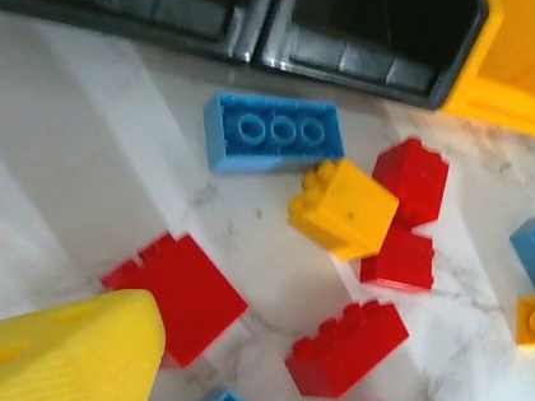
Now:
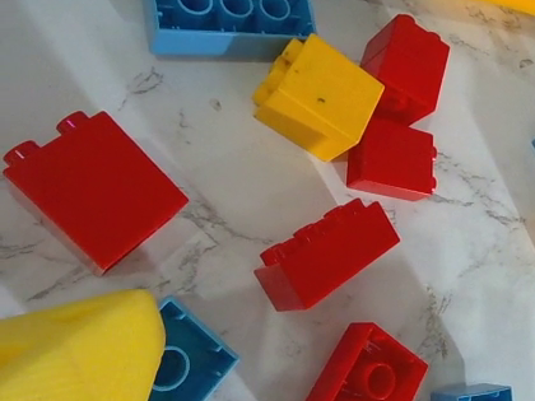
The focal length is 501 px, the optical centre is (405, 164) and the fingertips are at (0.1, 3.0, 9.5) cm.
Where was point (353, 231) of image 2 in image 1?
[374, 329]
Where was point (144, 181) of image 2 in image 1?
[216, 292]
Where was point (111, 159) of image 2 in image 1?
[192, 275]
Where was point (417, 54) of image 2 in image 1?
[424, 172]
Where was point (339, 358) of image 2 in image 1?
out of view
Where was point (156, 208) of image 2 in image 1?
[224, 314]
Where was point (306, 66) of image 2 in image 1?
[339, 187]
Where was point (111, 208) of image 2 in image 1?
[191, 316]
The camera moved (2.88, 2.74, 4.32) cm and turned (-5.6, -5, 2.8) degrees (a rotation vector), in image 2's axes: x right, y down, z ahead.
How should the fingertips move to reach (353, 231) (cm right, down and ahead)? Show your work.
Match in image 1: (374, 329)
Lens distortion: small
With the camera's turn undone = (374, 329) rotated by (5.6, 5, -2.8) degrees = (425, 276)
Parallax in x = 425 - 353 = 72 px
Pixels from centre = 425 - 405 = 20 px
Depth = (focal length * move right - pixels from centre * move ahead) / parallax = (501 * 2.88 - 20 * 4.32) / 72 = (1442.88 - 86.4) / 72 = 1356.48 / 72 = 18.8 cm
Right of the camera = (x - centre x) * depth / focal length = (353 - 405) * 18.8 / 501 = -2.0 cm
Down from the camera = (y - centre y) * depth / focal length = (231 - 164) * 18.8 / 501 = 2.5 cm
From the fingertips = (right, down, depth) - fingertips = (-2.0, 2.5, 18.8) - (0.1, 3.0, 9.5) = (-2.1, -0.5, 9.3) cm
Between the fingers? no
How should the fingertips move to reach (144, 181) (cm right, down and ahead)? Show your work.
Match in image 1: (216, 292)
Lens distortion: small
With the camera's turn undone = (216, 292) rotated by (5.6, 5, -2.8) degrees = (273, 246)
Parallax in x = 273 - 144 = 129 px
Pixels from centre = 273 - 405 = -132 px
Depth = (focal length * move right - pixels from centre * move ahead) / parallax = (501 * 2.88 - (-132) * 4.32) / 129 = (1442.88 - (-570.24)) / 129 = 2013.12 / 129 = 15.6 cm
Right of the camera = (x - centre x) * depth / focal length = (144 - 405) * 15.6 / 501 = -8.1 cm
Down from the camera = (y - centre y) * depth / focal length = (181 - 164) * 15.6 / 501 = 0.5 cm
From the fingertips = (right, down, depth) - fingertips = (-8.1, 0.5, 15.6) - (0.1, 3.0, 9.5) = (-8.2, -2.5, 6.1) cm
Between the fingers? no
